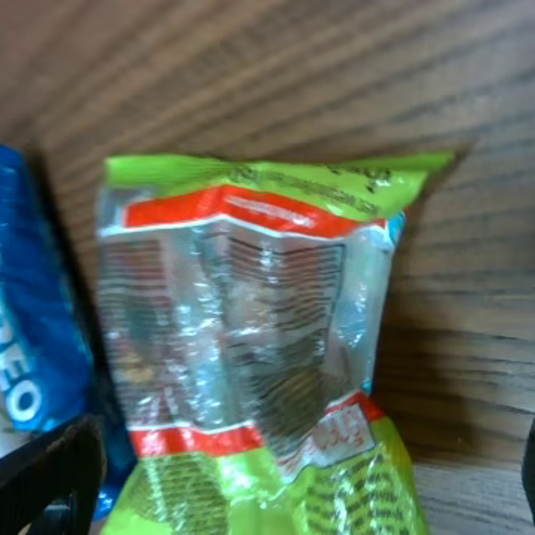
If I put my fingers on the right side of the blue Oreo pack @ (42, 358), from the camera's view, are they between the blue Oreo pack @ (42, 358) and the packet @ (247, 244)?
=> Yes.
Would nudging the blue Oreo pack @ (42, 358) a little to the right in the camera's view make the gap between the blue Oreo pack @ (42, 358) and the gripper larger or smaller?
=> Smaller.
If the camera fired its flash, would the blue Oreo pack @ (42, 358) catch more of that light than the packet @ (247, 244)?
=> No.
